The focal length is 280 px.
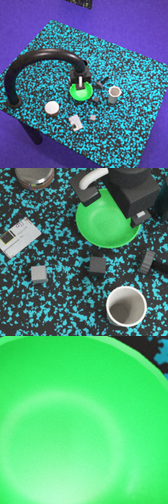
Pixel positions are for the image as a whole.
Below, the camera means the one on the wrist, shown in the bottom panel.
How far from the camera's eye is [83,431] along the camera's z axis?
0.496 feet

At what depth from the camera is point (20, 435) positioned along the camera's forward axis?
15.2 cm

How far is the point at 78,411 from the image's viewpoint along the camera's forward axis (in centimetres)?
14.9

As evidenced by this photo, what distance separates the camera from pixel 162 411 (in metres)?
0.129

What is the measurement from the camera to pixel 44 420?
0.493 ft

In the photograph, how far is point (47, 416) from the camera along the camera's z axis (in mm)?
150

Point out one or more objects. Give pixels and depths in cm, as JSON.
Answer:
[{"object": "bowl", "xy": [60, 456], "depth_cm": 15.4}]

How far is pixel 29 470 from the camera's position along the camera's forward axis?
155 mm
